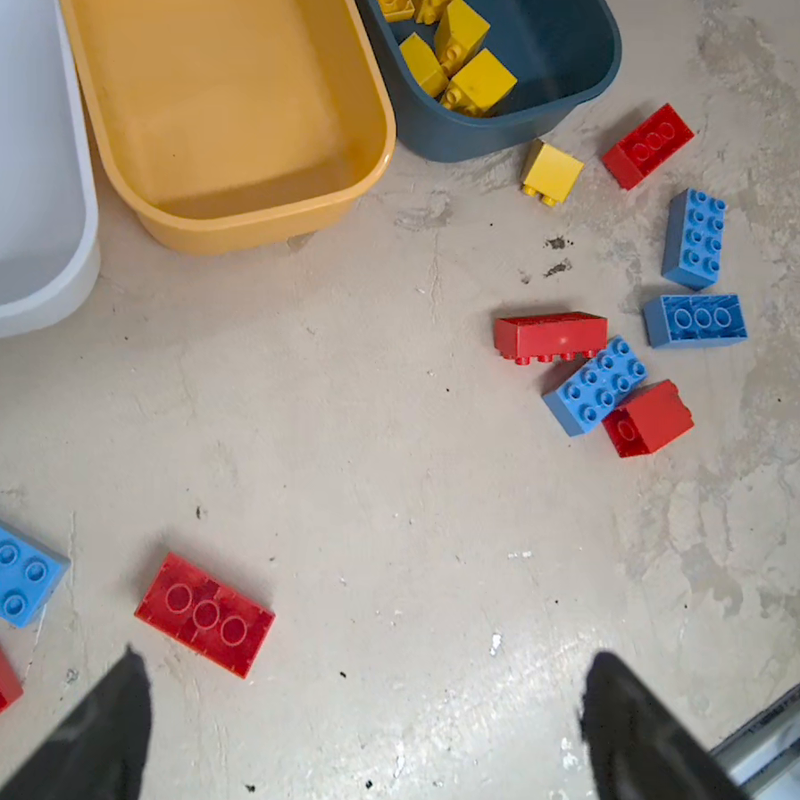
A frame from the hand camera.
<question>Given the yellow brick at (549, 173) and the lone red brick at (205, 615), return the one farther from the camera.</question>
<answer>The yellow brick</answer>
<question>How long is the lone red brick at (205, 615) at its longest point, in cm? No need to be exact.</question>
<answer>Approximately 6 centimeters</answer>
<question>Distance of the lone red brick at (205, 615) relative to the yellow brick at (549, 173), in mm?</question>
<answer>Approximately 338 millimeters</answer>
